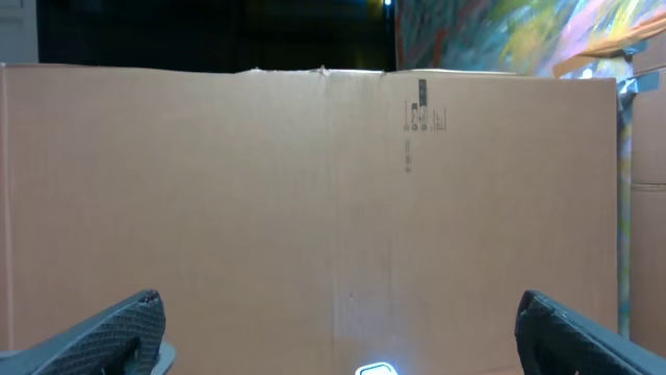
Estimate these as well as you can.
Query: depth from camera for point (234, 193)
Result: Approximately 747 mm.
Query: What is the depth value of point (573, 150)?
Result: Roughly 902 mm.
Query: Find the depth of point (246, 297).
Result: Looks like 755 mm.
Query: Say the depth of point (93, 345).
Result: Maybe 67 mm.
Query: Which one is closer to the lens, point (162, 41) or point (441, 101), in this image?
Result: Point (441, 101), I think.
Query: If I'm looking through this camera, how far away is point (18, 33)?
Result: The camera is 2122 mm from point (18, 33).
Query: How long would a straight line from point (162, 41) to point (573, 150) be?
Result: Estimated: 2517 mm.
